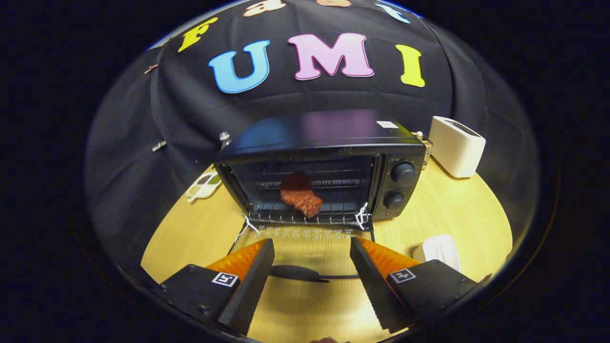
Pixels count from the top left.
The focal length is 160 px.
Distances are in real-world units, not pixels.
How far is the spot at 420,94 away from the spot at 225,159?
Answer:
87 cm
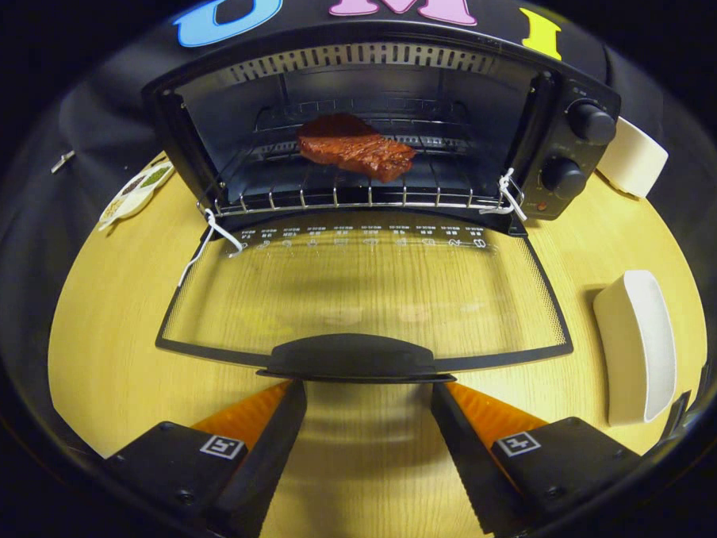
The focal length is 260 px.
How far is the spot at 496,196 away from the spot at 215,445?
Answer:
23 cm
